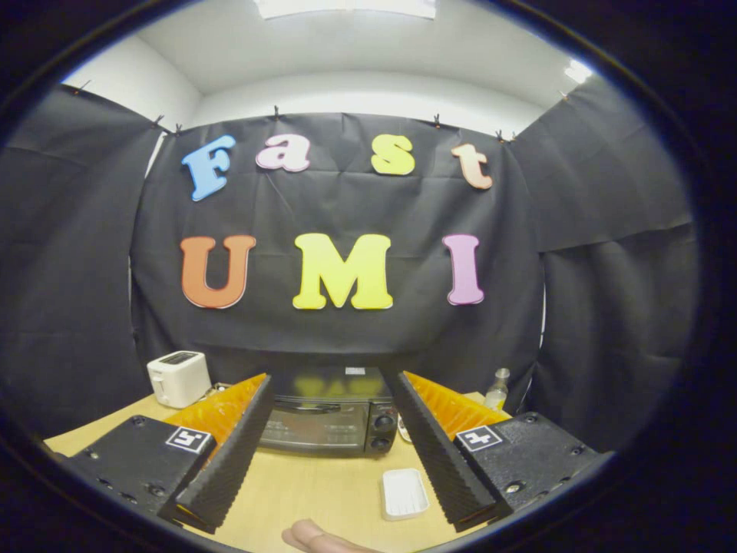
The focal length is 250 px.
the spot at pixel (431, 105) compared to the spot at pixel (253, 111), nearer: spot at pixel (253, 111)
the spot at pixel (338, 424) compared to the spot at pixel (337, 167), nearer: spot at pixel (338, 424)
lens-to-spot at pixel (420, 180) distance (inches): 38.1
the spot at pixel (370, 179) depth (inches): 37.0
